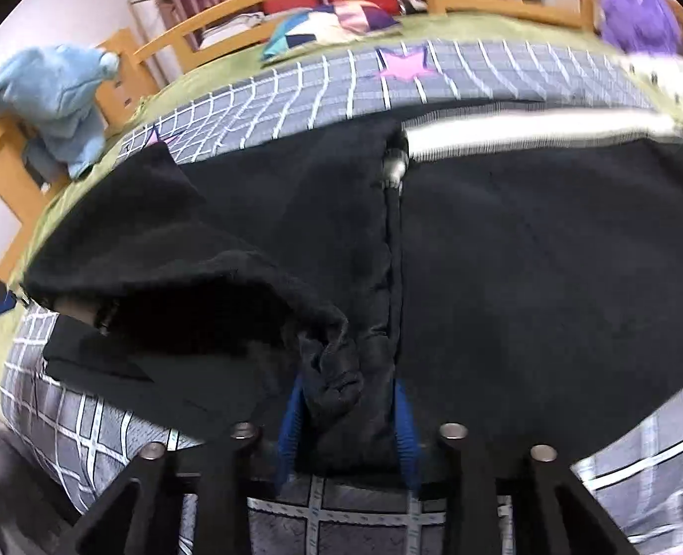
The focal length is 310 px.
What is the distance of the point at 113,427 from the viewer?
145 millimetres

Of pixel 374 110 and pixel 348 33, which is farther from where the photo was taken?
pixel 348 33

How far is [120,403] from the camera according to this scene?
15.0 centimetres

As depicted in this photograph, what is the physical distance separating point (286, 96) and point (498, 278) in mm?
418

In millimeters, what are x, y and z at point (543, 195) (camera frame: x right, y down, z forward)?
(126, -54, 158)

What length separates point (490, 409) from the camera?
0.111 meters

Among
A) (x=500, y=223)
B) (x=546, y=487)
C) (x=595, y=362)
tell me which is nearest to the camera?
(x=546, y=487)

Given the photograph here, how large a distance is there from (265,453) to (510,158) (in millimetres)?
219

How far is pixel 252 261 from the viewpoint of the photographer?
0.426 feet

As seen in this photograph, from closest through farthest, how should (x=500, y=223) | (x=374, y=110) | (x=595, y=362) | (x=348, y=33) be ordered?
(x=595, y=362), (x=500, y=223), (x=374, y=110), (x=348, y=33)

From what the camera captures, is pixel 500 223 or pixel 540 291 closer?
pixel 540 291

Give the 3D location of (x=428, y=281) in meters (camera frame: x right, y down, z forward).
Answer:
(0.044, 0.002, 0.152)

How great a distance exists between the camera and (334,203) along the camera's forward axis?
17.7 centimetres

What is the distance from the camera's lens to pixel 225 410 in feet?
0.434

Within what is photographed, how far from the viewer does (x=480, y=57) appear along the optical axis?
1.169ft

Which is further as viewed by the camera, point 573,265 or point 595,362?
point 573,265

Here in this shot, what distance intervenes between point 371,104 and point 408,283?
260 mm

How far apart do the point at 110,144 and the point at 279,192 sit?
93.9cm

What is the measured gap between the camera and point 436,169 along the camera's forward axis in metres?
0.191

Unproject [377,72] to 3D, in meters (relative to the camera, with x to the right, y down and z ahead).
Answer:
(0.052, -0.314, 0.391)

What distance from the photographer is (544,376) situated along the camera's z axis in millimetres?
110

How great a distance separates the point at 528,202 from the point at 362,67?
1.245ft

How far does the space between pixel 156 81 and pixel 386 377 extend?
4.768 feet
